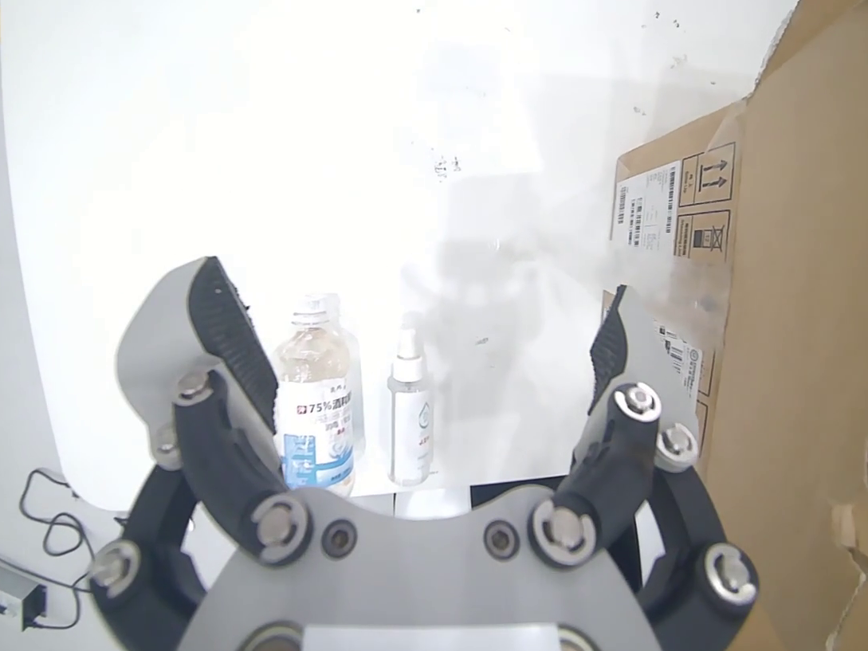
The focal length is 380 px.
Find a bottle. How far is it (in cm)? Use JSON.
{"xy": [410, 458], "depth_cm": 33.4}
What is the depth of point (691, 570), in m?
0.062
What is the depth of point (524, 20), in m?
0.338
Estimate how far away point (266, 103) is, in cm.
33.5
